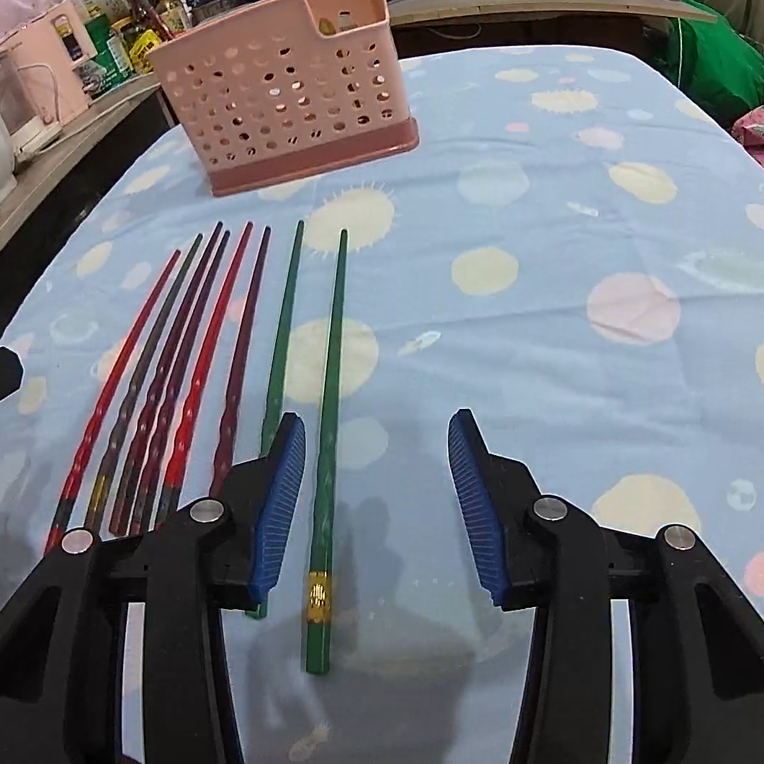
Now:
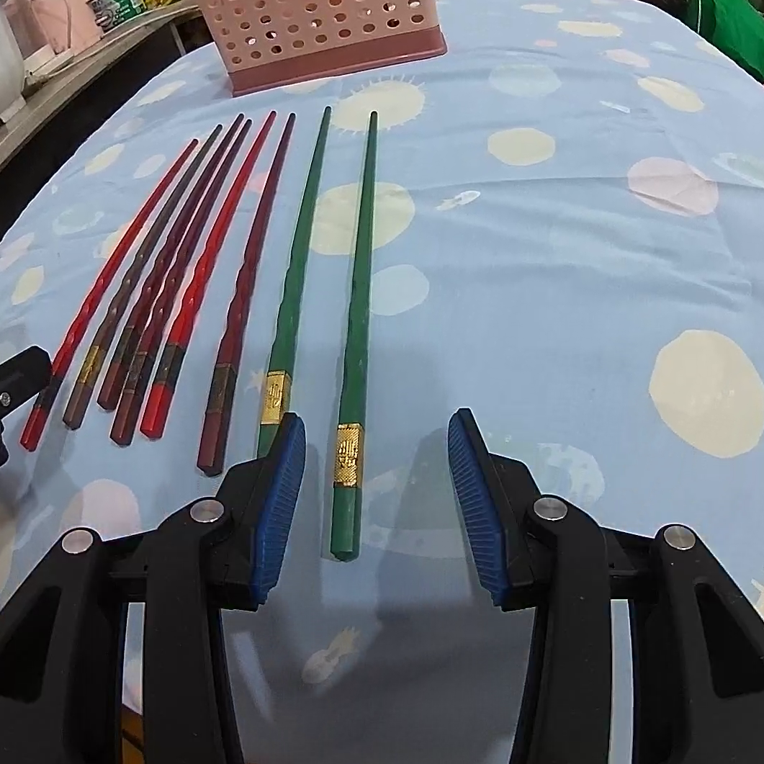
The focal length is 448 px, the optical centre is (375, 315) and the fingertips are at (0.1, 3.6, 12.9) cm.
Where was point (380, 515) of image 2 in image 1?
[345, 642]
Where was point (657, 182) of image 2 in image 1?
[617, 307]
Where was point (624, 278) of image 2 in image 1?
[571, 427]
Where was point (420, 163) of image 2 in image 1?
[387, 296]
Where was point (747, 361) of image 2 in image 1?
[685, 500]
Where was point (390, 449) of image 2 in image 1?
[353, 590]
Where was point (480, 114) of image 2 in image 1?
[447, 231]
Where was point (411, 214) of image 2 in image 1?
[375, 360]
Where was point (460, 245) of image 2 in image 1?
[418, 395]
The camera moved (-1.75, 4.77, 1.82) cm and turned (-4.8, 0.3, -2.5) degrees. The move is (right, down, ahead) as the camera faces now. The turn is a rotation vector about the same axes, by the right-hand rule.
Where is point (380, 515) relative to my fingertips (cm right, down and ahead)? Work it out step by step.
Match in image 1: (345, 642)
Lens distortion: too large to triangulate
Depth ≈ 11.9 cm
Right of the camera ≈ 0.1 cm
Down from the camera ≈ 5.7 cm
From the fingertips = (right, down, depth) - fingertips = (0.1, 5.7, 11.9) - (0.1, 3.6, 12.9) = (0.0, 2.1, -1.0) cm
Between the fingers? maybe
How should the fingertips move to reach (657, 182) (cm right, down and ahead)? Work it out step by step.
Match in image 1: (617, 307)
Lens distortion: too large to triangulate
Depth ≈ 17.5 cm
Right of the camera ≈ 13.4 cm
Down from the camera ≈ -6.3 cm
From the fingertips = (right, down, depth) - fingertips = (13.4, -6.3, 17.5) - (0.1, 3.6, 12.9) = (13.3, -9.9, 4.6) cm
Between the fingers? no
